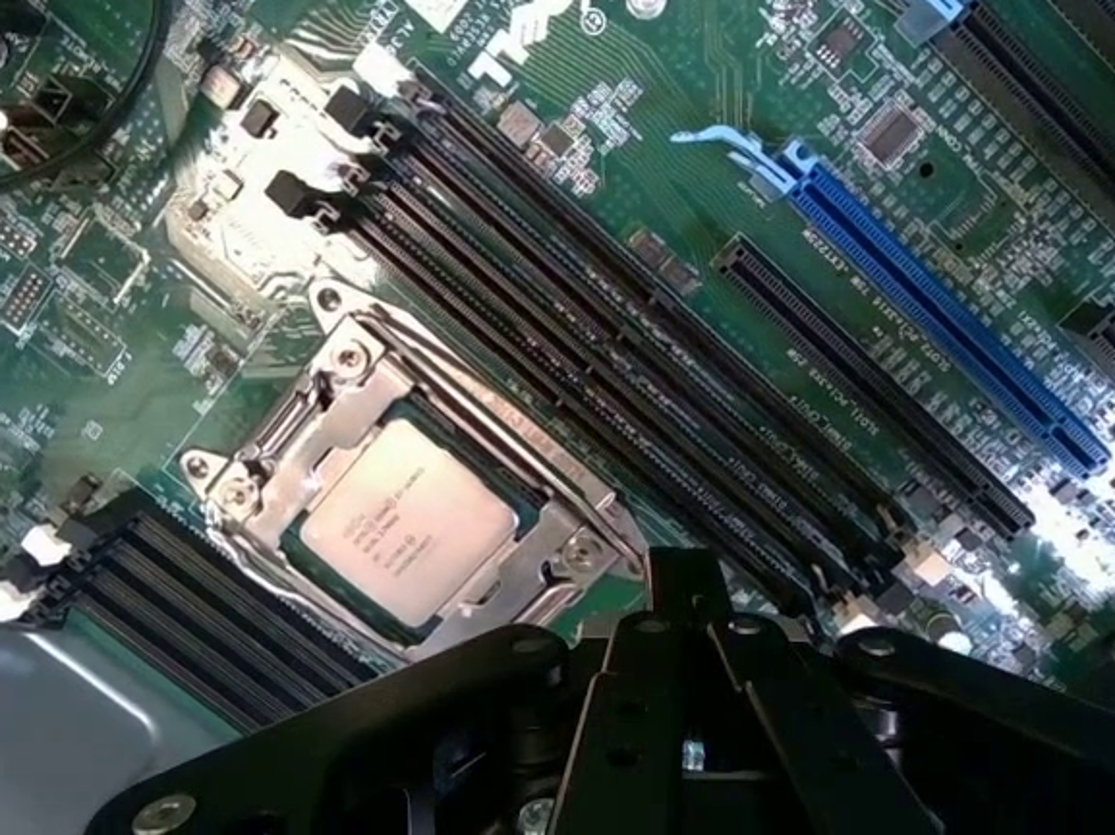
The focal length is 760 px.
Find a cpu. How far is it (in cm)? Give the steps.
Location: (410, 526)
Edges: (348, 472), (466, 578)
Apparent size = √((466 − 348)² + (578 − 472)²) = 159 px
Real size ≈ 3.7 cm
Depth = focal length × real size ÷ apparent size = 760 × 3.7 ÷ 159 = 17.7 cm
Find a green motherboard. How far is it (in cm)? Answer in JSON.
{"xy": [773, 82], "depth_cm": 15.3}
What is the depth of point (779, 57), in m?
0.15
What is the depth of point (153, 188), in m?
0.17
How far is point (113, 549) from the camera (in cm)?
18.6
